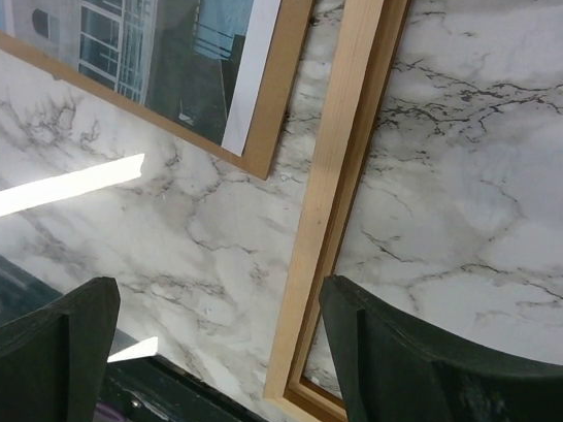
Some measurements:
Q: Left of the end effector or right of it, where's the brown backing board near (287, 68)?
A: right
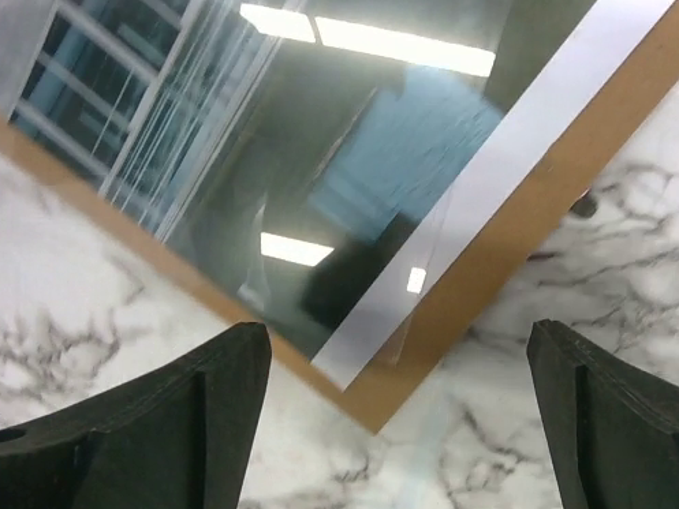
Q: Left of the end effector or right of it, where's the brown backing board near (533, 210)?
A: right
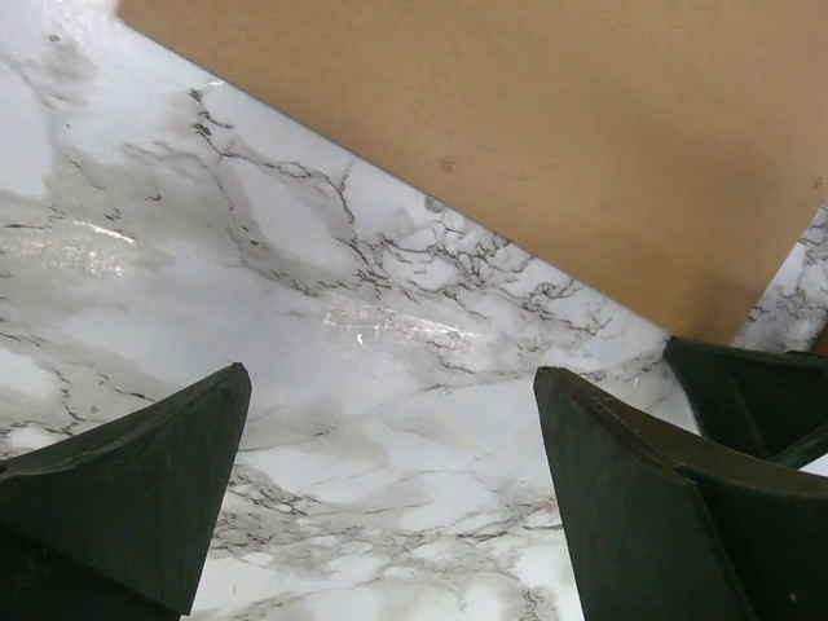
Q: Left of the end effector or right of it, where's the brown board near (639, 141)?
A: right
